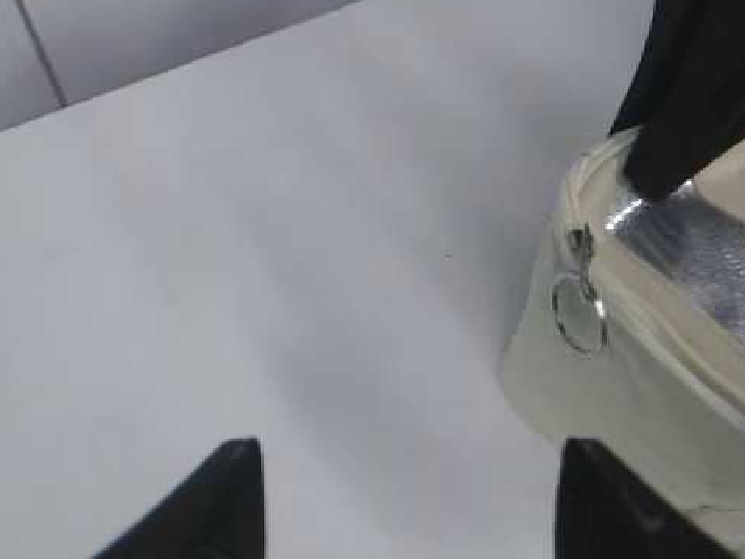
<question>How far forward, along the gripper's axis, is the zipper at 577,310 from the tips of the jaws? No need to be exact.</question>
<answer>13 cm.</answer>
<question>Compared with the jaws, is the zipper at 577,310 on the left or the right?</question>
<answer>Right.</answer>
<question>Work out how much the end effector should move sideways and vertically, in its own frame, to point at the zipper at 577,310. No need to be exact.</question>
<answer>6 cm to the right / 2 cm down.</answer>
